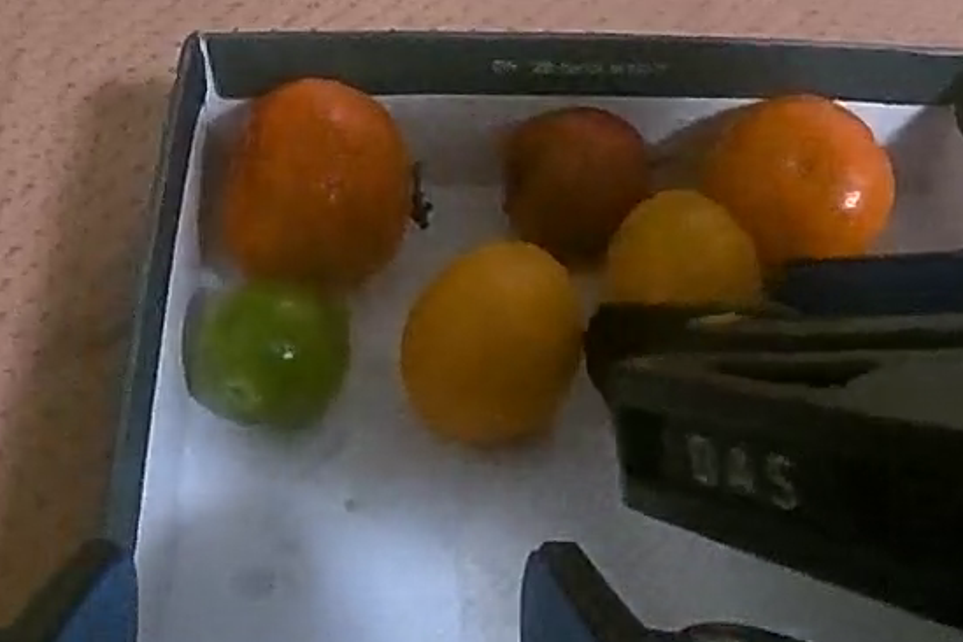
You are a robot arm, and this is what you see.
### Someone wants to drag the yellow fruit at <495, 334> to the green lime at <271, 349>. Do they drag it right or left in the picture?
left

### Is the measured width of the yellow fruit at <495, 334> above 13 mm?
yes

### Is the green lime at <271, 349> narrow enough for a parallel gripper with a 61 mm stroke?
yes

